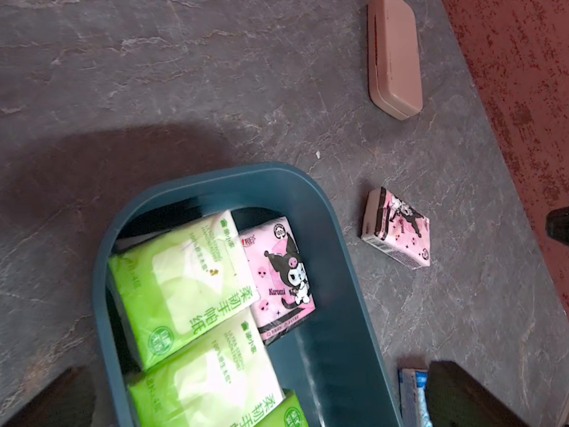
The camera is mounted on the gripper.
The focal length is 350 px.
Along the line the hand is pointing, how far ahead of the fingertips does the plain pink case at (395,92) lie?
approx. 35.4 cm
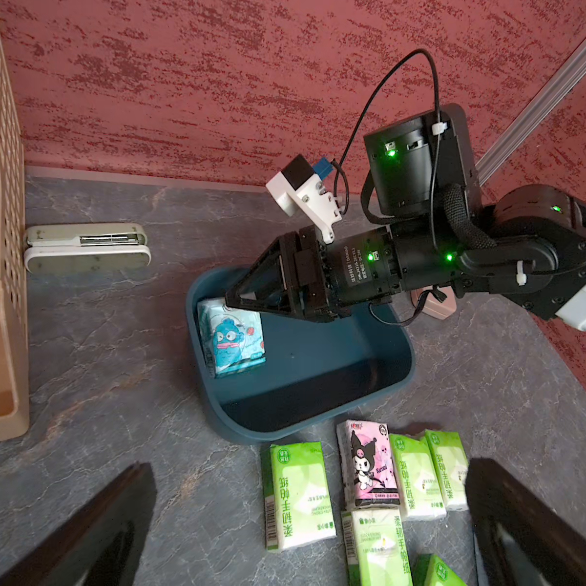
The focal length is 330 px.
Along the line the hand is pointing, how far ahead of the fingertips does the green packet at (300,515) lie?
approx. 10.4 cm
